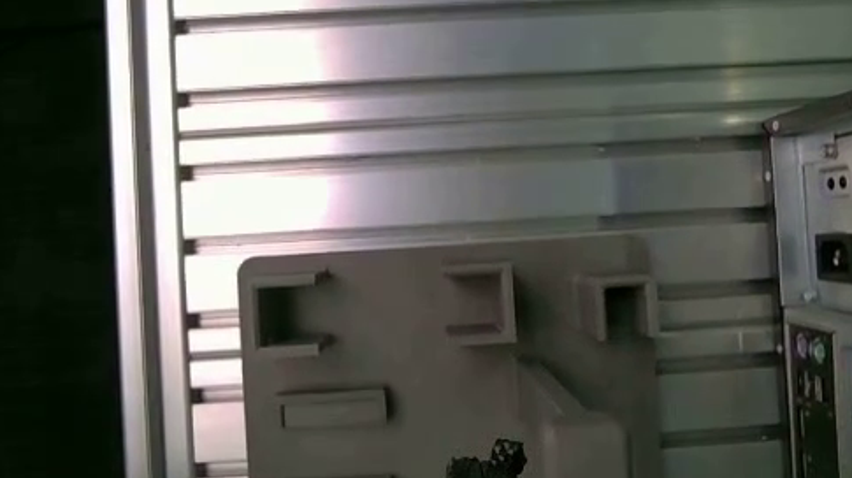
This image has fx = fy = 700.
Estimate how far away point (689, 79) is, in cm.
38.1
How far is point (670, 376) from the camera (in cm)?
37.6
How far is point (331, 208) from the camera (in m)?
0.376
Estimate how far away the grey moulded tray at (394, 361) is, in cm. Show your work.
Real span ≈ 21.7 cm
Edge pixels: (247, 405), (656, 390)
Apparent span = sqrt((656 - 247)^2 + (405 - 390)^2) = 409 px
Depth = focal length * real span / apparent span = 700 * 21.7 / 409 = 37.1 cm
